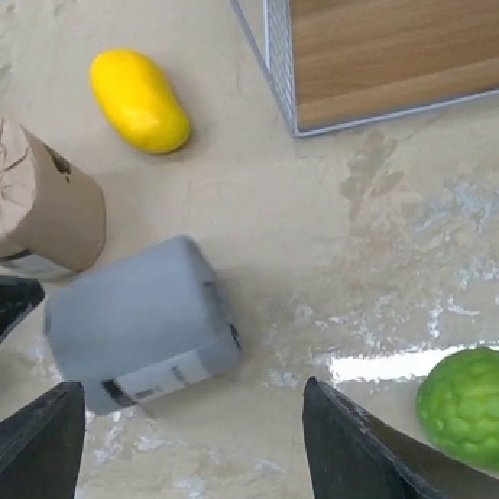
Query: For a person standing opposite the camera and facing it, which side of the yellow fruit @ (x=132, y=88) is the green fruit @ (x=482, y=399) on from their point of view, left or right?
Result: left
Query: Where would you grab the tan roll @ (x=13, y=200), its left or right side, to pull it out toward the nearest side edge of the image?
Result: left
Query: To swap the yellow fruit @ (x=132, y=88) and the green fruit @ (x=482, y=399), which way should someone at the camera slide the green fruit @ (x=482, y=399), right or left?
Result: left
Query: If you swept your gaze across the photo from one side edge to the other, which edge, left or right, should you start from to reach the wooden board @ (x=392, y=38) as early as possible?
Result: right
